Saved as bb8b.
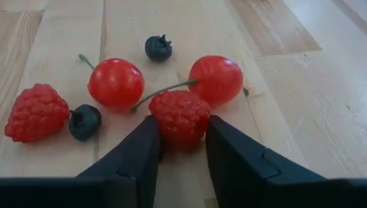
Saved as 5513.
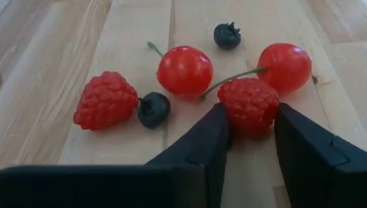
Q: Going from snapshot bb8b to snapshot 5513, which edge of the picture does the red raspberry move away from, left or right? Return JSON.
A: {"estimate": "left"}
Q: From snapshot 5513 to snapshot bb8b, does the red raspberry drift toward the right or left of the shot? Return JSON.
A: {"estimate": "left"}
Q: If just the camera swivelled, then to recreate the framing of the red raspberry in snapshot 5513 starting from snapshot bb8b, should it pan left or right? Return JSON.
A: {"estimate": "left"}
